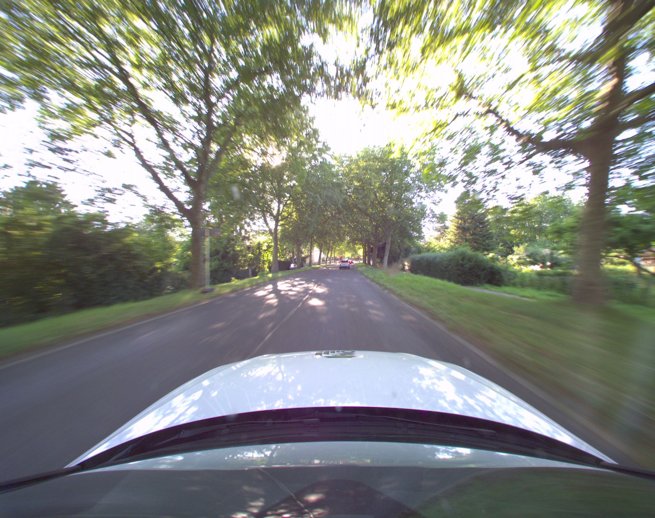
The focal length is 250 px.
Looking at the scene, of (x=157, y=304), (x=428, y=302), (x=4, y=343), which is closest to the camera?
(x=4, y=343)

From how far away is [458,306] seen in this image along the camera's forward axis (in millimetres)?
6408

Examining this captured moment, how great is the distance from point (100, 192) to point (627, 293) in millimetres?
24767

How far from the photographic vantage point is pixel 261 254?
38659 mm

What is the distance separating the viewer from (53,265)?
10.8 meters

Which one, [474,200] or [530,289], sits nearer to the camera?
[474,200]

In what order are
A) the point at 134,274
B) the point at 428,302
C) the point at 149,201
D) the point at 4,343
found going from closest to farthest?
the point at 4,343
the point at 428,302
the point at 149,201
the point at 134,274

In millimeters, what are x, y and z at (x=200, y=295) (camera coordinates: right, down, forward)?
(-5364, 1540, 9981)

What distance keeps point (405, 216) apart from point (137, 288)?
2774 cm

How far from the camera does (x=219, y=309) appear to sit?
766cm

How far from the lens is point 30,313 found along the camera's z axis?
1052 centimetres

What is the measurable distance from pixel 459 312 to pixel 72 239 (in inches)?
610

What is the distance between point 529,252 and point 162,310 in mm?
32490

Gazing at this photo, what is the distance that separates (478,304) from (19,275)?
19.1m

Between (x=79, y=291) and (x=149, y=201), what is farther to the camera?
(x=149, y=201)

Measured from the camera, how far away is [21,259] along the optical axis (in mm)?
10099

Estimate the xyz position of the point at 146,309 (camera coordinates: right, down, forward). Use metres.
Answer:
(-5.34, 1.48, 7.05)

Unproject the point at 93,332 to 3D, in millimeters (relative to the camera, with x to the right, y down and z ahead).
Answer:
(-5094, 1582, 5224)

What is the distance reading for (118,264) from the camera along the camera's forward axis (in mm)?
13508

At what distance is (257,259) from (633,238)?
36452 millimetres

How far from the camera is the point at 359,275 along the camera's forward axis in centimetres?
2457

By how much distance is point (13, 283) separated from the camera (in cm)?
998

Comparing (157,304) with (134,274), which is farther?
(134,274)
